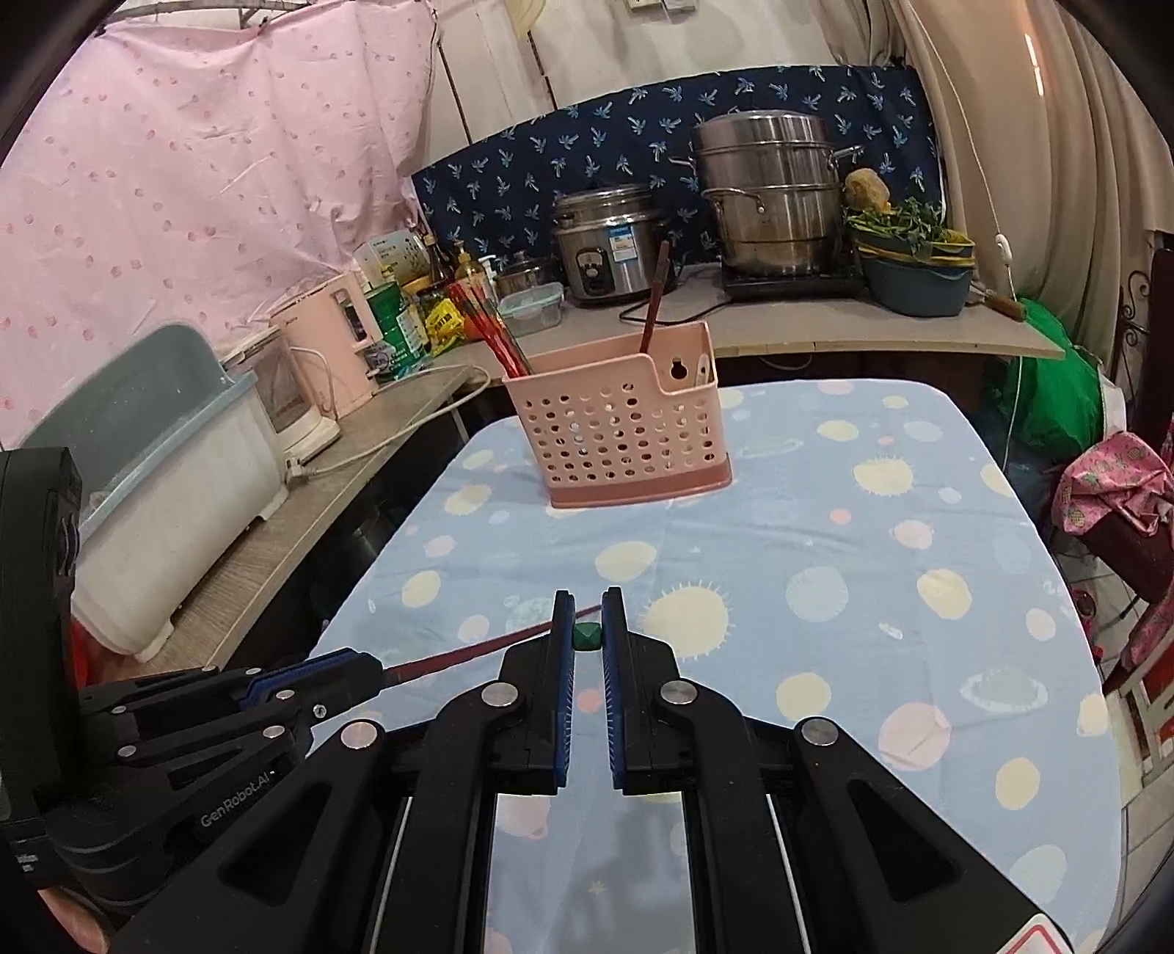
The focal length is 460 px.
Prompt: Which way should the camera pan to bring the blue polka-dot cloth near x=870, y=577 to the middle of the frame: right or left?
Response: right

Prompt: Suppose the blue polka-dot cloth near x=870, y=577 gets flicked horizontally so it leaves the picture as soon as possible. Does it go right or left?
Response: right

